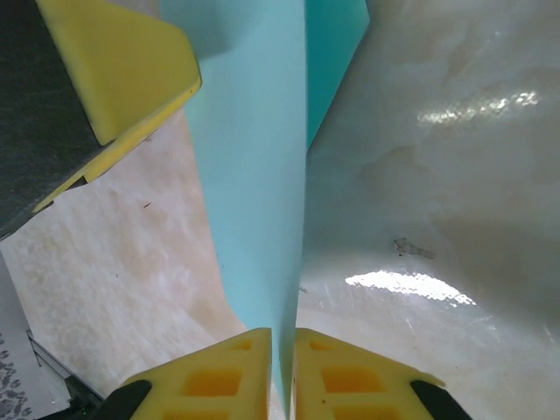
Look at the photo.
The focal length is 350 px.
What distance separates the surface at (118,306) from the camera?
I'd estimate 283 mm.

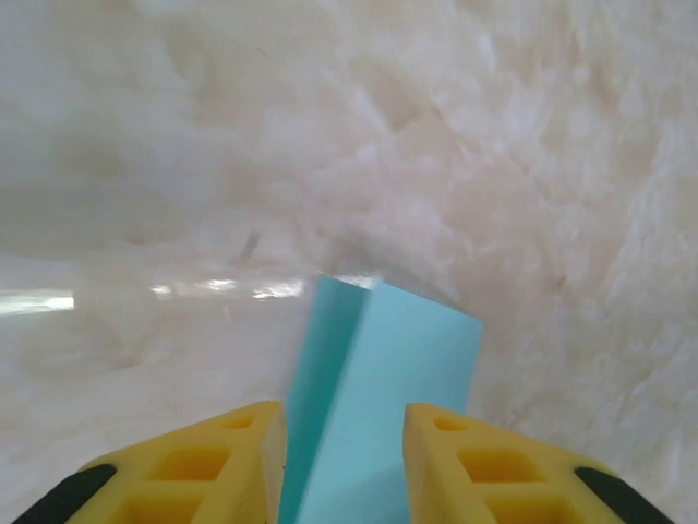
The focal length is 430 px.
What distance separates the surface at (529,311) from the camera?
I'd estimate 246 mm.

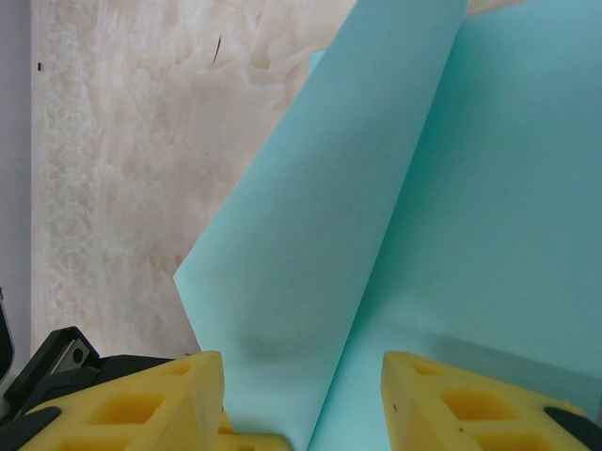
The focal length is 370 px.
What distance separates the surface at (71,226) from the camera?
I'd estimate 372 mm.

